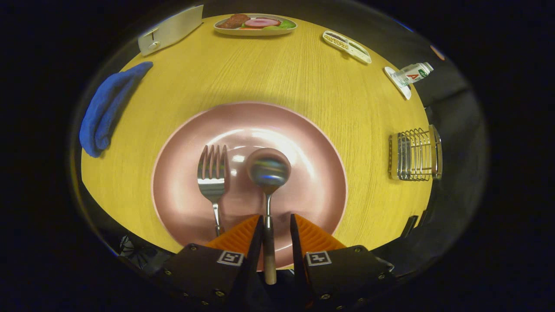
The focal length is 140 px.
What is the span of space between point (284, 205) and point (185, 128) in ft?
0.46

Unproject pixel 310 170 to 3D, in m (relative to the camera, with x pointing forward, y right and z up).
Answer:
(0.160, 0.034, -0.012)

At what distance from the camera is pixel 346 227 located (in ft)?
0.60

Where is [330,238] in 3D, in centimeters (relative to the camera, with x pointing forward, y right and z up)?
(9.2, 3.9, -7.0)

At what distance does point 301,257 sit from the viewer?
2.81 inches

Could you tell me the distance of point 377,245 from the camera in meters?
0.20

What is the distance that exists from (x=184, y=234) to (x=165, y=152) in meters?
0.10

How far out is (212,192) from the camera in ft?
0.39

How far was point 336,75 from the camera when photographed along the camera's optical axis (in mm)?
204

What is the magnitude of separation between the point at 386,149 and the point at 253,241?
27.5 cm

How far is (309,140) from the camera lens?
15.4 cm

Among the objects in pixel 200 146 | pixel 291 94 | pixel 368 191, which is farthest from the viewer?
pixel 368 191

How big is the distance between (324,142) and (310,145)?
17 millimetres

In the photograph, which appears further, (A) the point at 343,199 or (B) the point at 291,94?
(B) the point at 291,94

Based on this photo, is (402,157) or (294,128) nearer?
(294,128)

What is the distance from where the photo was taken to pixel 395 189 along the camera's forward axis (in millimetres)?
219

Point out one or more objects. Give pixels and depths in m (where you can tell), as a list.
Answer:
- white dish [399, 84]
- table [277, 73]: 0.175 m
- fork [213, 177]: 0.120 m
- flat white divided tray [347, 47]
- spoon [269, 171]: 0.123 m
- wire cutlery holder [415, 154]

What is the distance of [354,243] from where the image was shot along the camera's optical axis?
186mm
